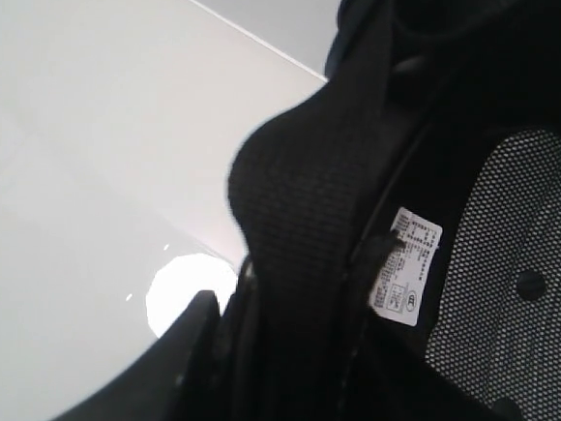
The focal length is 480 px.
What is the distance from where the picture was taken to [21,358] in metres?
0.480

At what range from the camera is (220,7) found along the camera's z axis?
49.6cm

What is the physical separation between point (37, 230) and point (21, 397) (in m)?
0.165

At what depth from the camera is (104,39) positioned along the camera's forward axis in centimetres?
48.1

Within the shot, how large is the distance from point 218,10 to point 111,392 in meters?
0.488

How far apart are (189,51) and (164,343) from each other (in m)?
0.443

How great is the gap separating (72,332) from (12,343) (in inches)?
2.29

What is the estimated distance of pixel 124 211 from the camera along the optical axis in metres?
0.483

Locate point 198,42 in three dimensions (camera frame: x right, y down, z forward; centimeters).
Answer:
(-8.4, -17.2, 48.5)

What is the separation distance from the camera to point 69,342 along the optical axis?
0.484 m

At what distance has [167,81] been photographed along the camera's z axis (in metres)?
0.483

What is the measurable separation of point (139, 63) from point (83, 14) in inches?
2.95

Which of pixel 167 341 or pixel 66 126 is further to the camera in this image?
pixel 66 126

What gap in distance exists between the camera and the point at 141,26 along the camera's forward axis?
48.2 cm

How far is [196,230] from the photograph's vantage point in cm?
48.7

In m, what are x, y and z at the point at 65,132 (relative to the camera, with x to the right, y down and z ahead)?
(-0.216, -0.079, 0.479)

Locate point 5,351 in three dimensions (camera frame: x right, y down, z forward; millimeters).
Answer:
(-272, 139, 480)

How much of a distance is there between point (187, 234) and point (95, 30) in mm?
226

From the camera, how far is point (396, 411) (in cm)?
7.2
